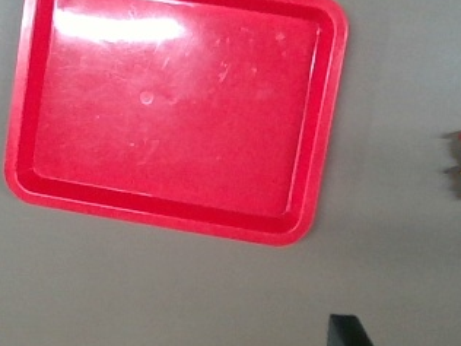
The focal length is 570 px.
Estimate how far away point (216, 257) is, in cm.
63.6
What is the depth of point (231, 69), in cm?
61.1
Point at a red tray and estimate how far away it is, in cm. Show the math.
Location: (174, 97)
Endpoints: (17, 74), (329, 125)
Apparent size = √((329 − 17)² + (125 − 74)²) = 316 px
Actual size ≈ 33.2 cm
Distance = focal length × actual size / apparent size = 570 × 33.2 / 316 = 59.9 cm
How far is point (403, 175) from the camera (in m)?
0.62
